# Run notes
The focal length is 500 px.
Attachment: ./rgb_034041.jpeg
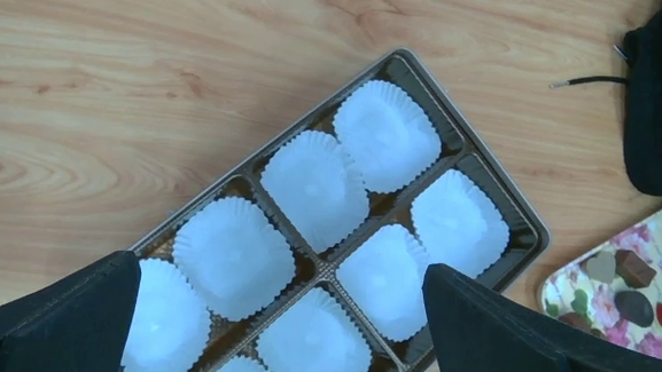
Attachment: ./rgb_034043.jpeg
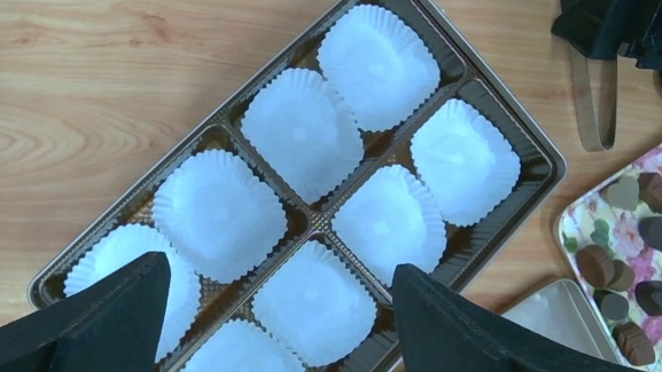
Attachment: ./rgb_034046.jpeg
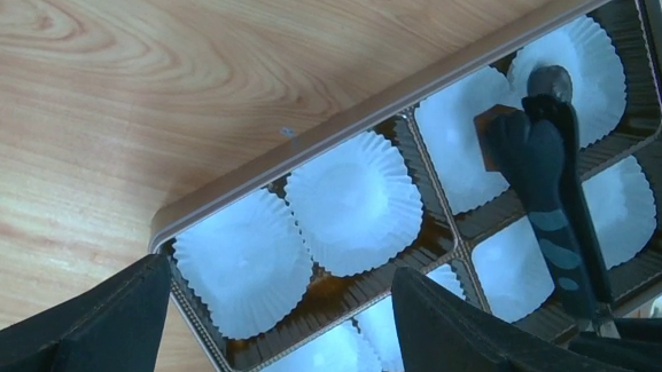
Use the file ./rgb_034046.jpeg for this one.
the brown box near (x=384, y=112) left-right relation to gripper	Right
